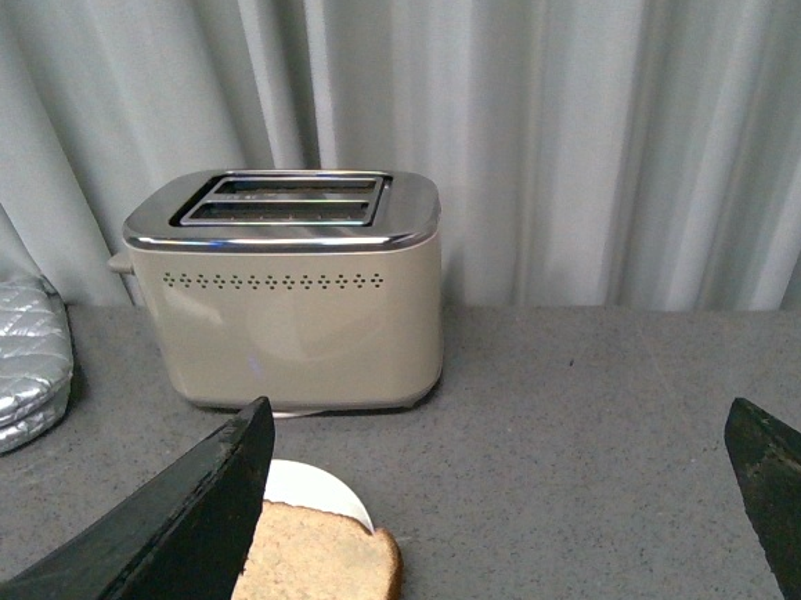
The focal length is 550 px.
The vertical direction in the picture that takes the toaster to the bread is down.
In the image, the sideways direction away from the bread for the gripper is right.
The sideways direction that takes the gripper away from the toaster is right.
